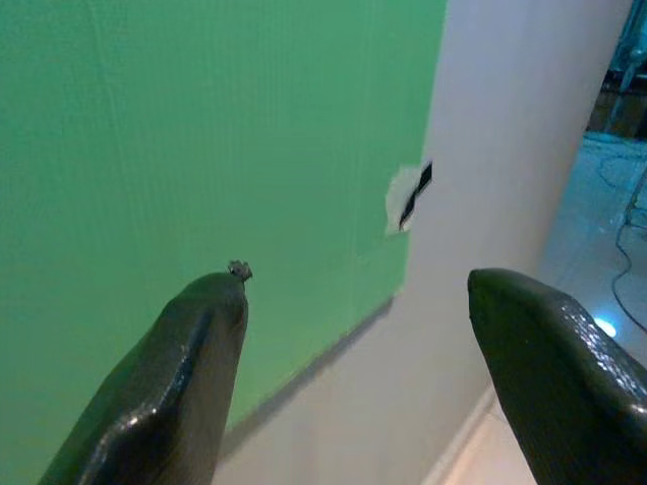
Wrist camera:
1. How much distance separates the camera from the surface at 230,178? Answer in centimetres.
It's 14.8 centimetres away.
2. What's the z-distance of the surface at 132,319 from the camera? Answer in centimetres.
I'd estimate 13.6 centimetres.
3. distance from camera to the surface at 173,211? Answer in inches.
That's 5.3 inches.
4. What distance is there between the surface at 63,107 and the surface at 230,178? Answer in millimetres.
They're about 56 millimetres apart.
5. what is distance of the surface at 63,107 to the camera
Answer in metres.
Close to 0.103 metres.
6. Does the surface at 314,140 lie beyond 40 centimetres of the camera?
no
